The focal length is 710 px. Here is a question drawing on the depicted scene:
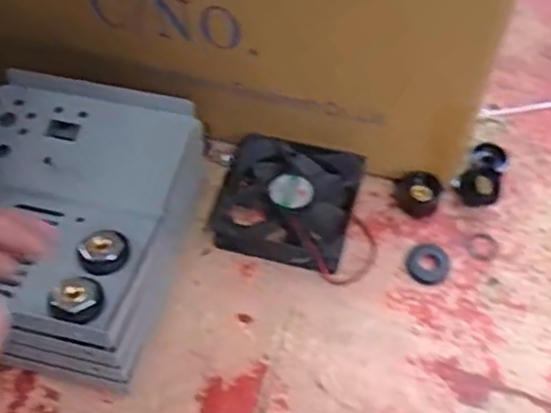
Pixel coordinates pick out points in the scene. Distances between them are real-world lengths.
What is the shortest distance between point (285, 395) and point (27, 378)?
16.8cm

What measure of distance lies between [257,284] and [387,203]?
119 mm

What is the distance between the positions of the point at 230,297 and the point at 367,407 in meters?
0.12

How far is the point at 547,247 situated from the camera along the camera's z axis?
514mm

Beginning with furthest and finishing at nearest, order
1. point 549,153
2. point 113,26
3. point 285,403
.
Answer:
point 549,153
point 113,26
point 285,403

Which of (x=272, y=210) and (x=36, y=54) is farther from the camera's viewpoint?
(x=36, y=54)

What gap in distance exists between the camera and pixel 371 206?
1.785 ft

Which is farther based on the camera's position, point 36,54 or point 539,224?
point 36,54

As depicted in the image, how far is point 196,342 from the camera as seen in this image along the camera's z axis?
0.48 metres

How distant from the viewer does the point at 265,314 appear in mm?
490

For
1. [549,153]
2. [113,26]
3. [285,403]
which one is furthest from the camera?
[549,153]

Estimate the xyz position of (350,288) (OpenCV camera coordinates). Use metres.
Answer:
(0.053, 0.058, 0.499)

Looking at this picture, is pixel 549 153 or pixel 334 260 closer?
pixel 334 260

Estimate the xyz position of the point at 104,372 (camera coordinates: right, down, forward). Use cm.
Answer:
(-10.1, 9.8, 42.4)

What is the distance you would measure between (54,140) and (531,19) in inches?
16.98

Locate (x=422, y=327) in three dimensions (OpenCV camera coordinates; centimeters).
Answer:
(9.9, 8.2, 48.1)

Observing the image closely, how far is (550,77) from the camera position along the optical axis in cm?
61.4

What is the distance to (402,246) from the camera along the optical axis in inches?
20.41

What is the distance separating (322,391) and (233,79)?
0.742 feet

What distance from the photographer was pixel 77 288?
0.41 m

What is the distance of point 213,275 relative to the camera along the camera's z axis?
0.52 metres

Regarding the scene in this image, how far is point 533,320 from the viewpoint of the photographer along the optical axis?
1.580 feet

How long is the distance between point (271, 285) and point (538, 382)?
18.7 centimetres
